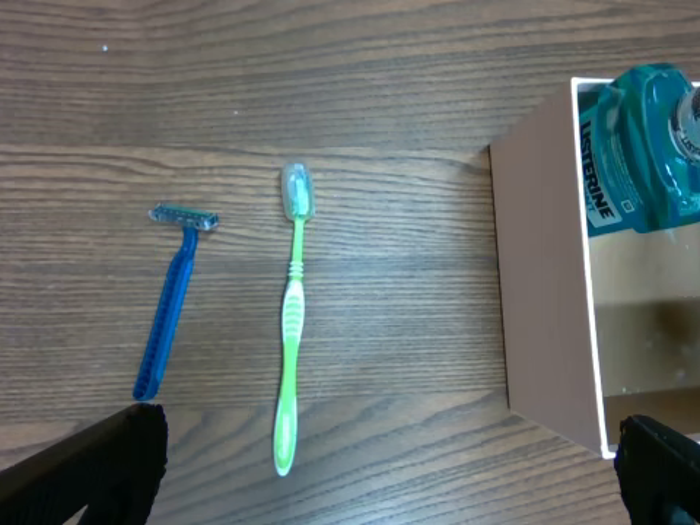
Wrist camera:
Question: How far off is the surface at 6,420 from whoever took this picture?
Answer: 278 mm

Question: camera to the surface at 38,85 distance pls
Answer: 296 mm

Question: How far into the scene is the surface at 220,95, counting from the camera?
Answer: 307 mm

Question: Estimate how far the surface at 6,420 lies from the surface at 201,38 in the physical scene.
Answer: 252 mm

